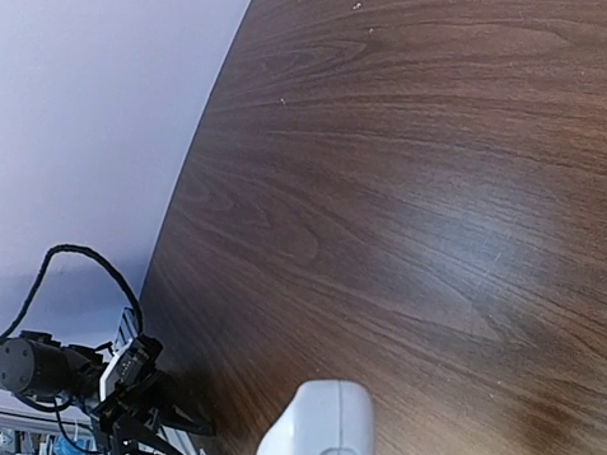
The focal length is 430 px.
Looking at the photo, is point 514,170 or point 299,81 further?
point 299,81

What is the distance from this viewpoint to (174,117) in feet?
2.445

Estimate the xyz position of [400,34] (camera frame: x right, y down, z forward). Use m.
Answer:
(0.086, -0.172, 0.353)

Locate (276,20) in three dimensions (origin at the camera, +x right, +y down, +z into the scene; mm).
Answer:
(-39, -306, 590)

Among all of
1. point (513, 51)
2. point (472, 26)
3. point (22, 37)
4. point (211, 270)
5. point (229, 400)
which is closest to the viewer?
point (513, 51)

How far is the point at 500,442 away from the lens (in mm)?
193

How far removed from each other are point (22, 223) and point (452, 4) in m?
0.710

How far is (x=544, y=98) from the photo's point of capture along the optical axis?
228 mm

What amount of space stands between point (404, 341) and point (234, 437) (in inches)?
8.69

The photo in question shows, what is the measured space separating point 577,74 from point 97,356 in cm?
62.9

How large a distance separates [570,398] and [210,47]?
0.779 meters

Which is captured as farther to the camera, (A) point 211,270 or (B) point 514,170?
(A) point 211,270

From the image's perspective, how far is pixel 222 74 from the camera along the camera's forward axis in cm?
70.8

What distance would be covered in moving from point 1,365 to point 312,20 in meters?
0.532

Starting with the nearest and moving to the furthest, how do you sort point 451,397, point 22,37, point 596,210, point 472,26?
point 596,210, point 451,397, point 472,26, point 22,37

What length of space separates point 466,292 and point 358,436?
0.632 ft

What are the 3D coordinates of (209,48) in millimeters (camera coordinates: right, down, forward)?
(-175, -336, 752)

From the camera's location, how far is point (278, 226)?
1.391 ft

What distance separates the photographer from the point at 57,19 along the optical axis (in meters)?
0.597

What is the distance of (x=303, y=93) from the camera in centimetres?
45.9

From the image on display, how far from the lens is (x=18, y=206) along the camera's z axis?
2.058 ft

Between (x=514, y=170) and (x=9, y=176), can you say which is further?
(x=9, y=176)

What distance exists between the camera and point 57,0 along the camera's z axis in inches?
23.13
